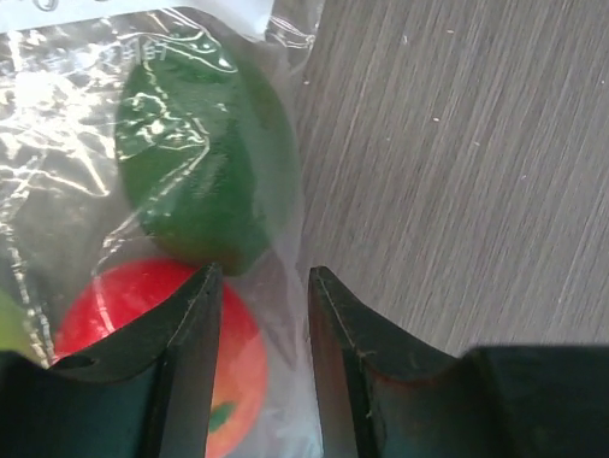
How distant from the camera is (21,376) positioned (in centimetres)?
3.6

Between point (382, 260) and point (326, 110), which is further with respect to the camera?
point (382, 260)

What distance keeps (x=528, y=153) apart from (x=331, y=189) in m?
0.12

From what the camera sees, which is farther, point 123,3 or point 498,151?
point 498,151

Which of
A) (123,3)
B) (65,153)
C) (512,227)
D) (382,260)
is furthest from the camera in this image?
(512,227)

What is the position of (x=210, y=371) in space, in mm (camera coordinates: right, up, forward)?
(-24, -36, 118)

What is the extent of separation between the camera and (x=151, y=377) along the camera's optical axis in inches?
2.61

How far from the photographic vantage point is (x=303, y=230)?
23.3 cm

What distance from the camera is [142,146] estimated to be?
0.15 meters

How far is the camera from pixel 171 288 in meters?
0.15

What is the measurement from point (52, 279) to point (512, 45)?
0.800 ft

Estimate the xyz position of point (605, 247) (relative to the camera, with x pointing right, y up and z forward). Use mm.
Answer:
(180, -11, 294)

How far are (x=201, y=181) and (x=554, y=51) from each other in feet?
0.70

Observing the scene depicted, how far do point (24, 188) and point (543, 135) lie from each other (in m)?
0.26

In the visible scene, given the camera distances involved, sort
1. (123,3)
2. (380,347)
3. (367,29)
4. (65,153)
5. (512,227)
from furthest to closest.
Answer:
1. (512,227)
2. (367,29)
3. (65,153)
4. (123,3)
5. (380,347)

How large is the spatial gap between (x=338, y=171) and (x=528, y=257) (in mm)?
128

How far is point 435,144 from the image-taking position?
24.6cm

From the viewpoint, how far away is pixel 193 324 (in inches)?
3.74

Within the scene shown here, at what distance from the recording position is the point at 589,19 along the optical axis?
10.23 inches

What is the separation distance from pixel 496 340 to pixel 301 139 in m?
0.17

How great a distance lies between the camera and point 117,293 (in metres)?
0.15

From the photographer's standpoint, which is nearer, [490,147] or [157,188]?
[157,188]

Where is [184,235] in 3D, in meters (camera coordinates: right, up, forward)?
(-0.040, -0.002, 0.155)
